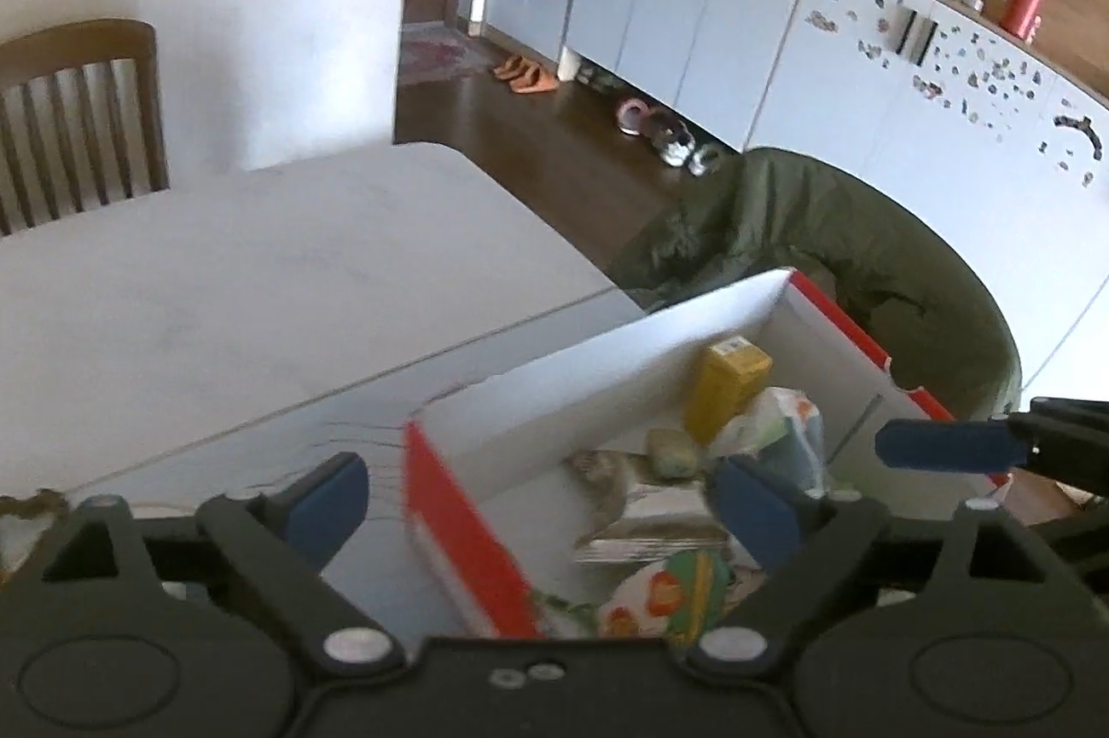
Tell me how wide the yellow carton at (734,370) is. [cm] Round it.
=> That'd be about 4 cm.
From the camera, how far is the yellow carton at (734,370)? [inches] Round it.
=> I'd estimate 15 in.
